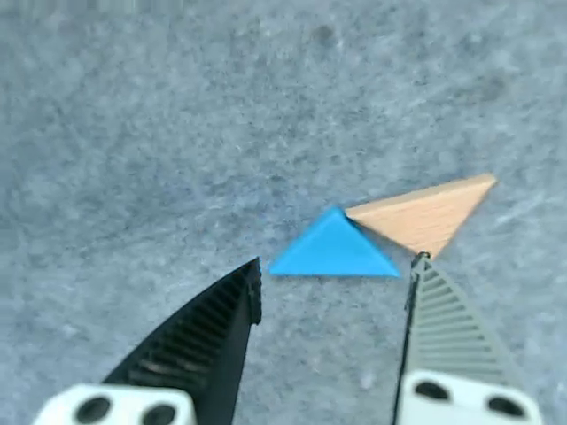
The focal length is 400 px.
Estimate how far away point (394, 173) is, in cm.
13.8
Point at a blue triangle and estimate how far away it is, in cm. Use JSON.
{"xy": [331, 248], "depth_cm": 13.9}
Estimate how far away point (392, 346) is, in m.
0.161
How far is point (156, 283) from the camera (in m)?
0.161
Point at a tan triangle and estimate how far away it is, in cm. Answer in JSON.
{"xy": [422, 219], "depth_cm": 13.3}
